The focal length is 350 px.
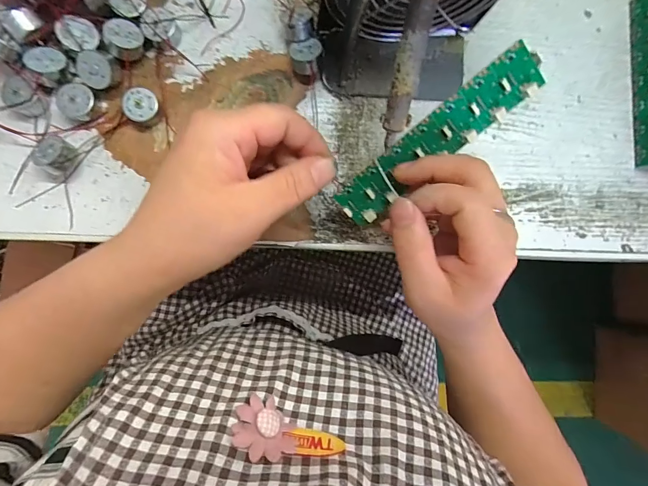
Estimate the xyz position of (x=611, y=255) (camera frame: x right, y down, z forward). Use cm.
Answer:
(23.6, 1.0, 29.2)

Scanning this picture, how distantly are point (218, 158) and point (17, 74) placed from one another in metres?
0.190

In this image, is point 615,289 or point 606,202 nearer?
point 606,202

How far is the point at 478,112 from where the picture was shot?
209 millimetres

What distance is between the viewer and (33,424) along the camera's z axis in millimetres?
217

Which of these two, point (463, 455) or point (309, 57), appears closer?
point (463, 455)

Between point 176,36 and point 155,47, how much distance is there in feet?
0.057

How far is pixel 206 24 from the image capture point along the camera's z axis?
0.853 feet

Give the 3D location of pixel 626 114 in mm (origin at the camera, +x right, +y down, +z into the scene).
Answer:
(251, -107, 294)

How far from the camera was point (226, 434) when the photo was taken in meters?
0.188

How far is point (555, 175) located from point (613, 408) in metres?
1.308

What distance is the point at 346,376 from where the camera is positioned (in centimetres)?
23.9

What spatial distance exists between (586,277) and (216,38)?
3.993 ft

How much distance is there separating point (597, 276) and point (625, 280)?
80 millimetres

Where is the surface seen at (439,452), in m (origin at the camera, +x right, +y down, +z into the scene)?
(0.067, 0.123, 0.207)

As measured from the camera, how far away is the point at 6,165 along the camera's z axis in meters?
0.251

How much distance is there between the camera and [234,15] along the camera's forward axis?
0.864 ft

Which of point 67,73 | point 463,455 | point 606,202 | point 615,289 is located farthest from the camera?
point 615,289

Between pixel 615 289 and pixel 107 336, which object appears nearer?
pixel 107 336

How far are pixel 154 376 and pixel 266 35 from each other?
0.810ft

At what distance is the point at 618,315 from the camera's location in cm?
108.0

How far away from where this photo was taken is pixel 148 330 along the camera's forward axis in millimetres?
385

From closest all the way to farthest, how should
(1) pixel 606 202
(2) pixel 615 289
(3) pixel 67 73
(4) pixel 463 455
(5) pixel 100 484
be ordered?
1. (5) pixel 100 484
2. (4) pixel 463 455
3. (3) pixel 67 73
4. (1) pixel 606 202
5. (2) pixel 615 289
